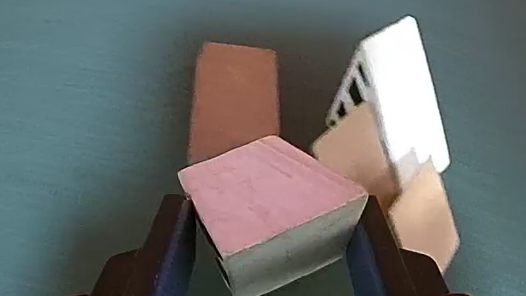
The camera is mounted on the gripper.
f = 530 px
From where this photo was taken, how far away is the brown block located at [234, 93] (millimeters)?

176

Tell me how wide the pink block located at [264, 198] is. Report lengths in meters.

0.033

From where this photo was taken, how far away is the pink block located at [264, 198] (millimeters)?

114

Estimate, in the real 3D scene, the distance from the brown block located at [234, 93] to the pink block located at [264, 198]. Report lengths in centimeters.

6.7

